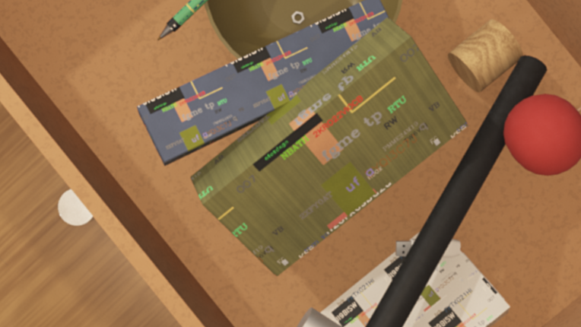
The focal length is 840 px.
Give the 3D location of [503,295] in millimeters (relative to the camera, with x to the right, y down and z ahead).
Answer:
(184, 114, 728)

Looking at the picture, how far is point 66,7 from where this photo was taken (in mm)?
721

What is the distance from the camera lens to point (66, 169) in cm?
60.3

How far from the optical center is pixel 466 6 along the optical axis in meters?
0.731

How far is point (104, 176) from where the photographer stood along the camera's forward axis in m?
0.681

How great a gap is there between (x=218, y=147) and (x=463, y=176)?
20.9 centimetres

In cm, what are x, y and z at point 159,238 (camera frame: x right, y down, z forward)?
(-11.0, 6.3, 70.3)

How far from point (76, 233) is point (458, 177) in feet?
1.070

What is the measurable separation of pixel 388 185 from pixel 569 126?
140 mm

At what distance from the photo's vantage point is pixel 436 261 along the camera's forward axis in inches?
25.31

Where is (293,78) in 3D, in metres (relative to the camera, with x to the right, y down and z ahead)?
(0.003, -0.063, 0.625)

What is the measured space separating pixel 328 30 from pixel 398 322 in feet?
0.738

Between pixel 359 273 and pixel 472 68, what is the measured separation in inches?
7.81

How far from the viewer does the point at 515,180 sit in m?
0.730

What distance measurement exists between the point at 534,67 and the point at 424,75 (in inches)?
4.93

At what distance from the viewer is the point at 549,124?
2.031 ft

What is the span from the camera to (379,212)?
0.726m

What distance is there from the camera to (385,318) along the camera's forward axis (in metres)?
0.626
